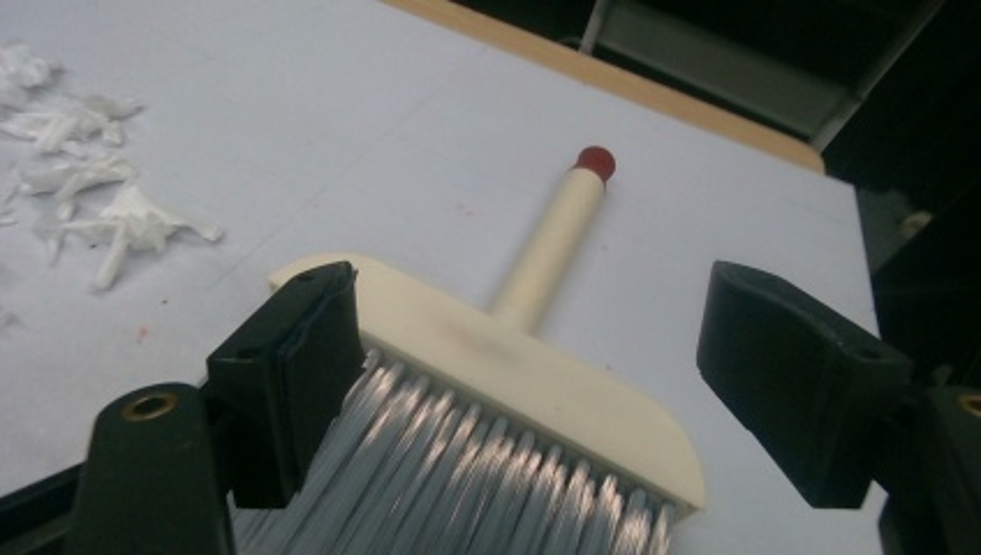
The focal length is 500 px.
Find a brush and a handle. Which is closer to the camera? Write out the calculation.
Brush: at (496, 454), depth ≈ 16.1 cm
Handle: at (528, 287), depth ≈ 22.7 cm
Comparison: 16.1 < 22.7
Answer: brush
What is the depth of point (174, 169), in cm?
22.9
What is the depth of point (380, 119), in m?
0.288
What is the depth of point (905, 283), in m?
1.097
